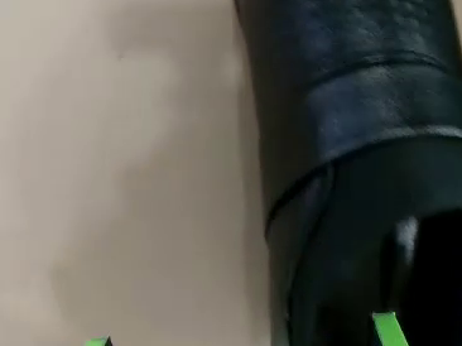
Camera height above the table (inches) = 7.4
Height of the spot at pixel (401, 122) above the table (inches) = 3.3
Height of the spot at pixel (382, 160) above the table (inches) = 3.5
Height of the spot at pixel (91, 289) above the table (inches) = 0.0
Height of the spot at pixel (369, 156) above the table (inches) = 3.4
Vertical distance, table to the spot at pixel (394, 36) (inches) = 2.7
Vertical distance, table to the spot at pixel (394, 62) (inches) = 2.9
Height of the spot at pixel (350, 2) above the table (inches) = 2.4
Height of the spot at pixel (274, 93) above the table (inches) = 2.1
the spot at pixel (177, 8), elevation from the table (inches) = 0.0
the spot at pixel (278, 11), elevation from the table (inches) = 1.9
